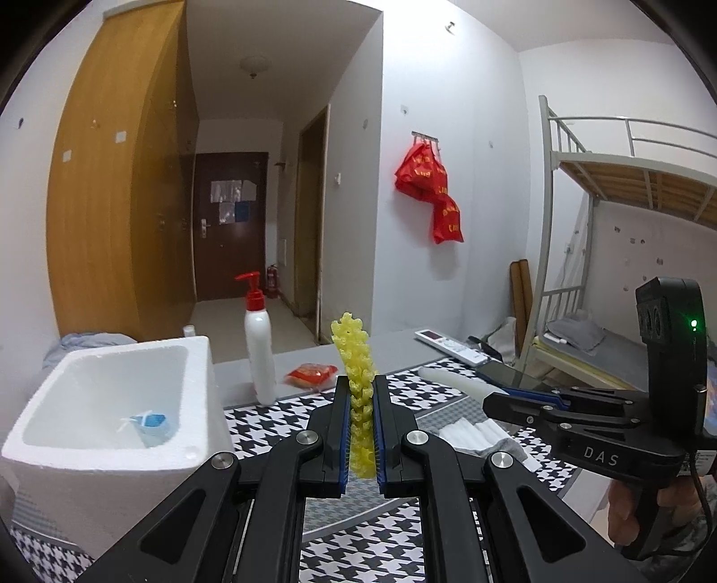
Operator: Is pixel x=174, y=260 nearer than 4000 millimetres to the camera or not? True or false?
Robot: true
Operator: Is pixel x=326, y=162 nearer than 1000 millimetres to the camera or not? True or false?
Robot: false
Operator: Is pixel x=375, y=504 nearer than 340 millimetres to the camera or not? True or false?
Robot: true
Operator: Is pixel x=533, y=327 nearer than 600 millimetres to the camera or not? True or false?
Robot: false
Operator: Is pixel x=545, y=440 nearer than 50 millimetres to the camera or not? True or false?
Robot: false
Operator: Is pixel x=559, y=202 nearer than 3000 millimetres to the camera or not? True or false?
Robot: true
